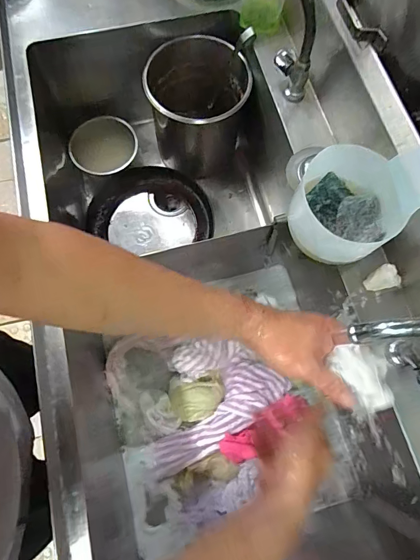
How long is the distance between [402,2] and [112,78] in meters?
0.718

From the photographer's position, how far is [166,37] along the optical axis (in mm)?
834

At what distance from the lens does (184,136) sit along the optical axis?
0.994 meters

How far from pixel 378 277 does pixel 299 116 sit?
366 millimetres

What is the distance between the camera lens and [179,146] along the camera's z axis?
1.011m

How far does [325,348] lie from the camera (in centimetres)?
42.4

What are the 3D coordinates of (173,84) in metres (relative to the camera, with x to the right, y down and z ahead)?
(-0.092, -0.490, 0.912)

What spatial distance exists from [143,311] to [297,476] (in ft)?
0.807

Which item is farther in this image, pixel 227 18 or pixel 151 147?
pixel 151 147

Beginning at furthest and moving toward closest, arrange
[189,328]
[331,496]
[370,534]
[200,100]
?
[200,100], [331,496], [370,534], [189,328]

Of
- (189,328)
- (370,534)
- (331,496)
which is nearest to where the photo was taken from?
(189,328)

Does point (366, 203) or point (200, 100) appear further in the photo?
point (200, 100)

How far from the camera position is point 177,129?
3.227 feet

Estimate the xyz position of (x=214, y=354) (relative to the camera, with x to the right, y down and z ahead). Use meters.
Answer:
(0.009, 0.161, 0.841)

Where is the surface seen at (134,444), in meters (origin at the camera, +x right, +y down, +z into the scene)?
(-0.161, 0.347, 0.826)

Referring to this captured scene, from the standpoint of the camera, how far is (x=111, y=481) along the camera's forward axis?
76.5 cm

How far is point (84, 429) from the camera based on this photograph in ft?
2.741

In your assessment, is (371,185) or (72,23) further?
(72,23)

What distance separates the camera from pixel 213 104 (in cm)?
94.8

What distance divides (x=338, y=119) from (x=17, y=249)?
0.636 m

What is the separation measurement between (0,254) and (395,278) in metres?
0.549

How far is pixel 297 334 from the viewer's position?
16.18 inches

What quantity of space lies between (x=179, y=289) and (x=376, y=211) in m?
0.380
